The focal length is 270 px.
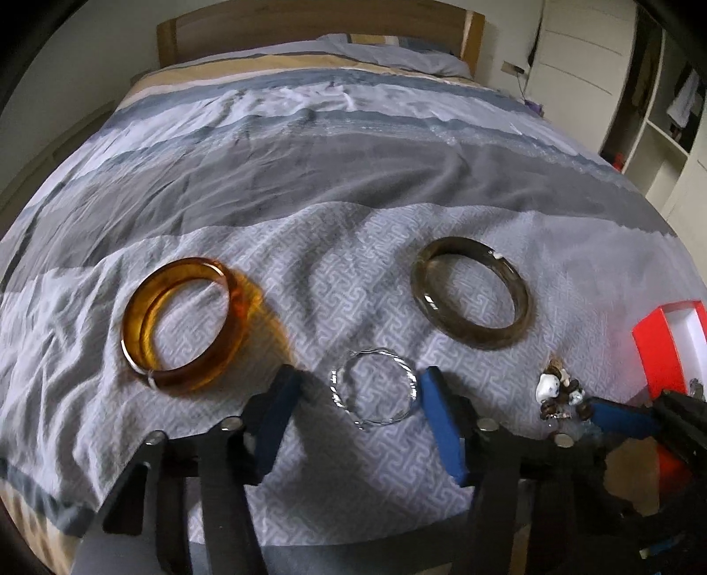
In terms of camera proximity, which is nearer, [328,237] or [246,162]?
[328,237]

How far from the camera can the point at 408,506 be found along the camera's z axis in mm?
80

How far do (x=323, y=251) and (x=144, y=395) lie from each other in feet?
0.40

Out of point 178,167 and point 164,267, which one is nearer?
point 164,267

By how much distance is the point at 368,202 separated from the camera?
7.06 inches

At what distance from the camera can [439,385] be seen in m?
0.10

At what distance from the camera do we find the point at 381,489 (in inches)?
3.32

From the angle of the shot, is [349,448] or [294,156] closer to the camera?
[349,448]

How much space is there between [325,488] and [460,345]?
0.09 m

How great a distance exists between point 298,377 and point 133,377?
0.287 ft

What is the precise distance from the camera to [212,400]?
0.321 feet

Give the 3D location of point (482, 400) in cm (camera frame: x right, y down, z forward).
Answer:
(5.5, 4.5, 10.7)

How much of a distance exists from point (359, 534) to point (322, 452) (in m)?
0.04

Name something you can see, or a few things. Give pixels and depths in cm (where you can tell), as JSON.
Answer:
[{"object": "bed", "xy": [353, 177], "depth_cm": 20.0}, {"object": "amber bangle", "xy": [185, 323]}, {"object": "thin silver bangle", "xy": [373, 389]}, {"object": "dark olive bangle", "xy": [470, 294]}]

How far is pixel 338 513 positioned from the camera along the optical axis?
7.8cm

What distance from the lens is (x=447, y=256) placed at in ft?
0.52

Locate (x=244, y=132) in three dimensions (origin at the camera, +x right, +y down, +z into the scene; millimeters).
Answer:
(-139, -206, 264)

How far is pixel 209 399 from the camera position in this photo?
0.10 meters
